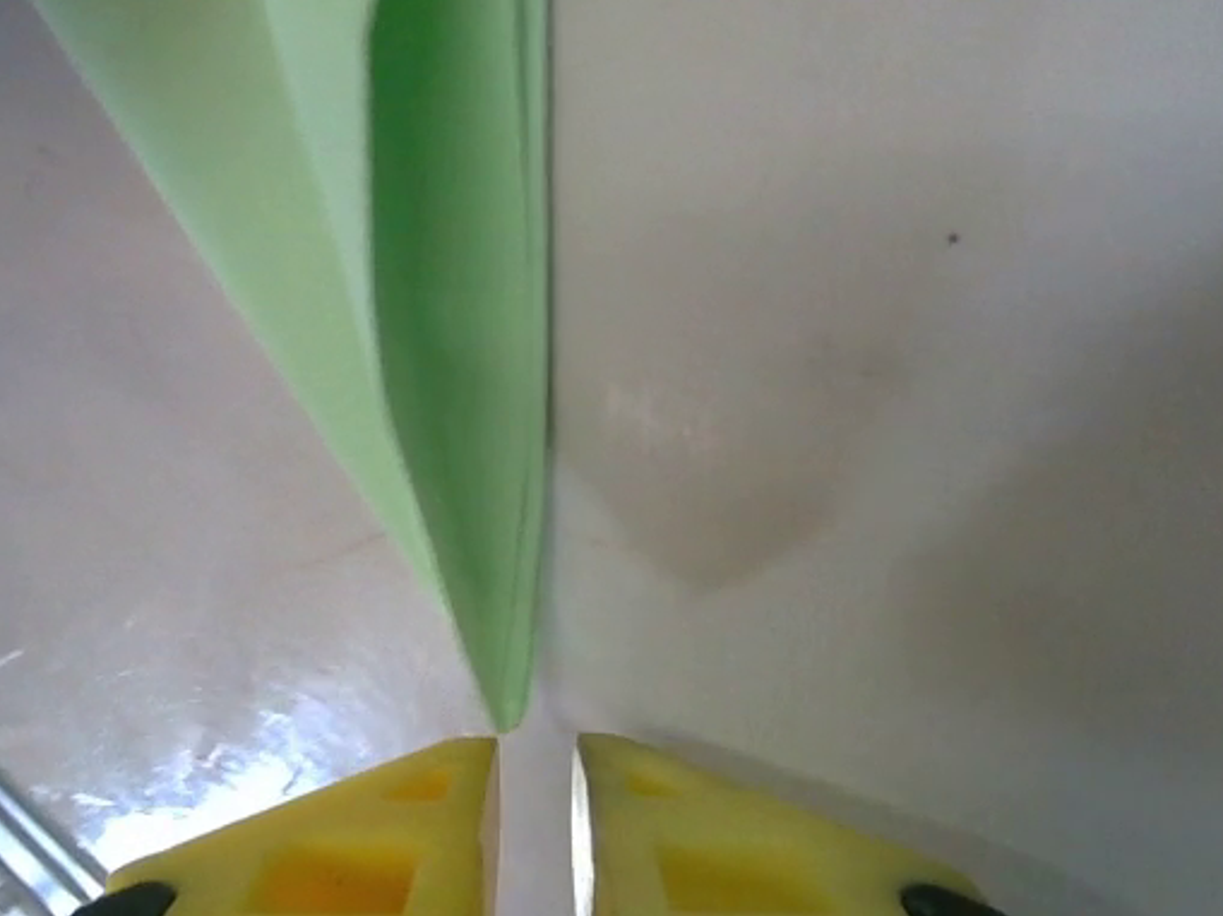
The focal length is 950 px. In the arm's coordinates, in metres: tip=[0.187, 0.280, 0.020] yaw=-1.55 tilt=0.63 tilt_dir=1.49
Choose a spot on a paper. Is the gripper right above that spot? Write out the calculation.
Paper: at (306, 42)
Where the gripper would land: (598, 722)
Error right in the image ≈ -0.033 m
Error up in the image ≈ 0.068 m
Image right, in the arm's axes = (cos(yaw), sin(yaw)) = (cos(-1.55), sin(-1.55)) = (0.021, -1.000)
Image up, in the arm's axes = (-sin(yaw), cos(yaw)) = (1.000, 0.021)
Move = error right · image right + error up · image up = -0.033 · (0.021, -1.000) + 0.068 · (1.000, 0.021) = (0.067, 0.034) m
New position = tip + move = (0.187, 0.280) + (0.067, 0.034) = (0.254, 0.314) m
Length of the move = √(0.067² + 0.034²) = 0.075 m
Lined up (within 0.02 m)? 0.075 ≥ 0.02, so no
